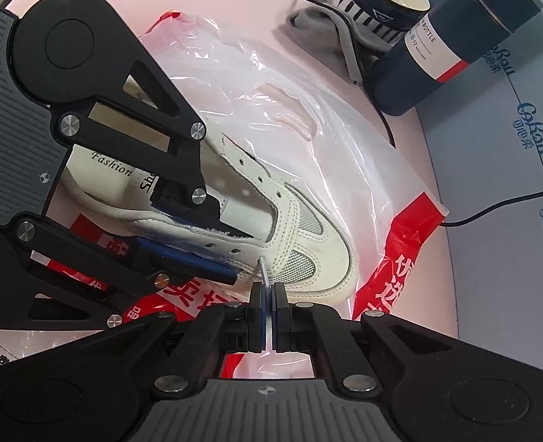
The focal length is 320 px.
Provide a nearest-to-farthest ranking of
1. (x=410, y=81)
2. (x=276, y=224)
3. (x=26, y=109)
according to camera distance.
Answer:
(x=26, y=109)
(x=276, y=224)
(x=410, y=81)

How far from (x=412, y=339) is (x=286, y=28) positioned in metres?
0.34

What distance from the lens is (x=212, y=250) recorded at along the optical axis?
15.3 centimetres

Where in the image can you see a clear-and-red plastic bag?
[360, 166]

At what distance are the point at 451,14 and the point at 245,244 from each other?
0.26 m

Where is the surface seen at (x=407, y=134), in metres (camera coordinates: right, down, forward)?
(0.158, -0.099, 0.340)

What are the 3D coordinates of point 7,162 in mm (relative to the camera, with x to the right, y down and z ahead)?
(-84, -18, 75)

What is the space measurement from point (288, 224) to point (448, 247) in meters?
0.23

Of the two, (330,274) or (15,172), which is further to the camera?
(330,274)

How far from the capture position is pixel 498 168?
10.02 inches

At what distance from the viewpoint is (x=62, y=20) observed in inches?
2.84

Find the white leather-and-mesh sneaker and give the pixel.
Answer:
(300, 236)

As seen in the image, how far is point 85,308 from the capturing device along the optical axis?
106 millimetres

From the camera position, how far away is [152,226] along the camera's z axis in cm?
13.0

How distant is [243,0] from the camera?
307mm

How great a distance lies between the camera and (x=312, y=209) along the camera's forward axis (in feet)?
0.67

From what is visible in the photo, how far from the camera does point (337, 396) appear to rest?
0.05 metres

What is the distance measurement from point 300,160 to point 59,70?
210 mm

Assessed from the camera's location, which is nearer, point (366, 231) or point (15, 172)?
point (15, 172)
